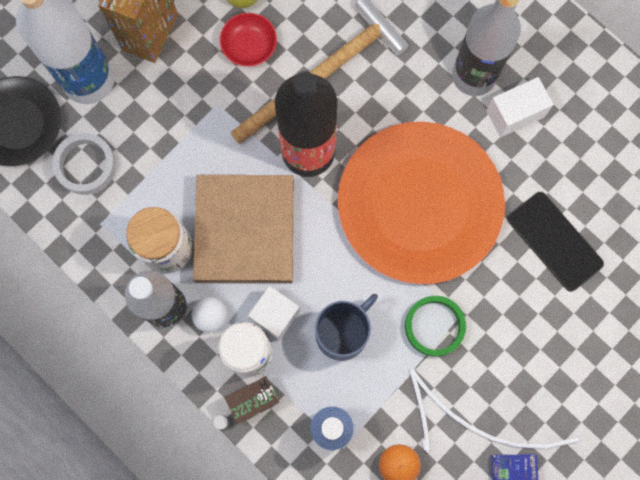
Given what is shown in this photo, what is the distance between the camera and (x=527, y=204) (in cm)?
146.9

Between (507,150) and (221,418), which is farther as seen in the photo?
(507,150)

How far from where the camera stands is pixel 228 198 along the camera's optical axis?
1442 mm

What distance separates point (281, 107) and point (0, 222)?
1254mm

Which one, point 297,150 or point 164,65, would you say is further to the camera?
point 164,65

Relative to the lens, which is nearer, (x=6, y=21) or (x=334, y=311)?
(x=334, y=311)

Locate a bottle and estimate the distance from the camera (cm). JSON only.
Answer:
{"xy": [155, 299], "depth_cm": 127.2}

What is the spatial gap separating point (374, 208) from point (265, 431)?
394 mm

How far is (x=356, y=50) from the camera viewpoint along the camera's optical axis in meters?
1.51

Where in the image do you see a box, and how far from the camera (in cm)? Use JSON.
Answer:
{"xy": [252, 400], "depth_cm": 136.6}

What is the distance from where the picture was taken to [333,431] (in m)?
1.27

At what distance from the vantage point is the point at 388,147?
4.865 feet

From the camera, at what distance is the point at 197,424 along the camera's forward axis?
2.15 m

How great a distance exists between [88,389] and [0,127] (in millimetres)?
864

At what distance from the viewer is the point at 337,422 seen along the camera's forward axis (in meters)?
1.28

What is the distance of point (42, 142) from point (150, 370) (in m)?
0.84

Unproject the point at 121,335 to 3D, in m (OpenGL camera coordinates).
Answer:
(-0.481, -0.231, -2.197)

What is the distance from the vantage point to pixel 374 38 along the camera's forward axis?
151.5 centimetres

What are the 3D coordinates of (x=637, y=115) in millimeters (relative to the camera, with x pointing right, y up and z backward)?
(528, 207, -1507)
